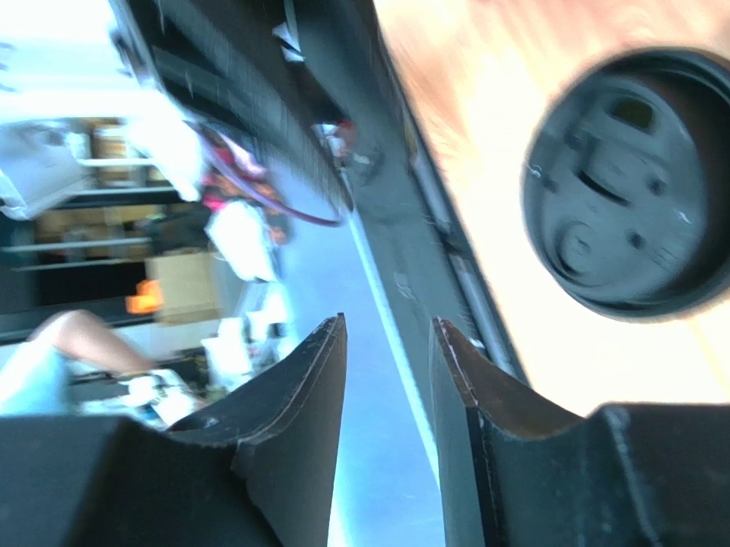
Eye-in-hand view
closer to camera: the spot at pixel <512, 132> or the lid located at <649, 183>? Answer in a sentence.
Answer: The lid located at <649, 183> is closer.
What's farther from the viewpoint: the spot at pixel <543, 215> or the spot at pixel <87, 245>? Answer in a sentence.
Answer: I think the spot at pixel <87, 245>.
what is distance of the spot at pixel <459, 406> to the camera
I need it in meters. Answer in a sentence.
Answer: It's about 0.080 meters away.
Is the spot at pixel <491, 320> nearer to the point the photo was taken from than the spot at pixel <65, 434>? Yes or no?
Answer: no
